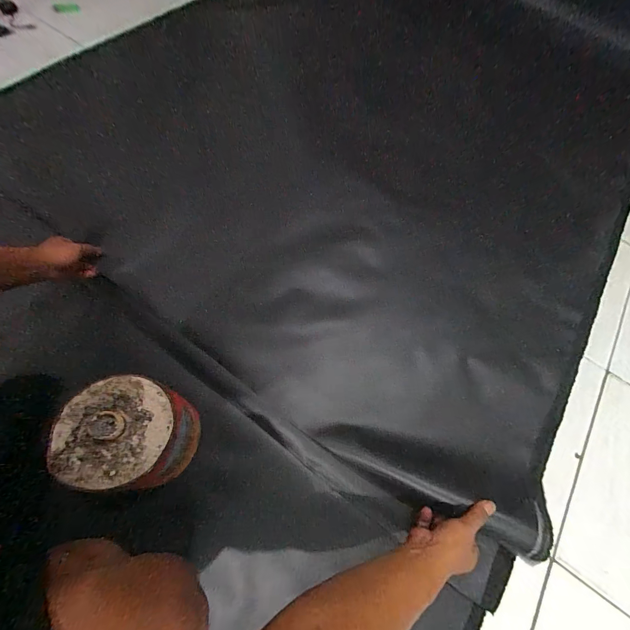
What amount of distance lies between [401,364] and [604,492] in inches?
17.45

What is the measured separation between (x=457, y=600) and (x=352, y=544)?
181 millimetres

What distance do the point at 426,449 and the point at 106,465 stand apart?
0.462 m

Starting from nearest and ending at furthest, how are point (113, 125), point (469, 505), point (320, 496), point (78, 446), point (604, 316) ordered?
1. point (78, 446)
2. point (469, 505)
3. point (320, 496)
4. point (604, 316)
5. point (113, 125)

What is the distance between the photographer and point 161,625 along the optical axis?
0.561 ft

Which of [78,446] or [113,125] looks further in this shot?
[113,125]

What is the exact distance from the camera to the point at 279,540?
468 mm

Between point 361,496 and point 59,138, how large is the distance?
1.091m

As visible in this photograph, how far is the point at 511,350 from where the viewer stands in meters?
0.577

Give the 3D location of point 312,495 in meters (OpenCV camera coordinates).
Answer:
(-0.003, 0.303, 0.496)

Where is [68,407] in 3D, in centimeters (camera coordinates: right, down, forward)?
(-32.0, 12.0, 38.3)

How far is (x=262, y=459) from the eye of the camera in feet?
1.670

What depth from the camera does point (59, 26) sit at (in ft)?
2.779

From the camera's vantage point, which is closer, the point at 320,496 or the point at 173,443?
the point at 173,443

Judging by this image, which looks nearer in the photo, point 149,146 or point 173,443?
point 173,443

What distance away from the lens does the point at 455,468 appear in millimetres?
470

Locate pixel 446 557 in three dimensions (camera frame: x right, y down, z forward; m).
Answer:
(0.163, 0.300, 0.366)

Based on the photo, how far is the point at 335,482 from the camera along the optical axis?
501 millimetres

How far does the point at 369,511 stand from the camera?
48.0 centimetres

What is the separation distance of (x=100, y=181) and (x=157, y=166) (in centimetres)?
18.0

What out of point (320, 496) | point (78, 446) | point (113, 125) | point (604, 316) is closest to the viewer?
point (78, 446)

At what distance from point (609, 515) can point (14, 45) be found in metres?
1.889

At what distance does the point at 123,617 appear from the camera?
6.39 inches
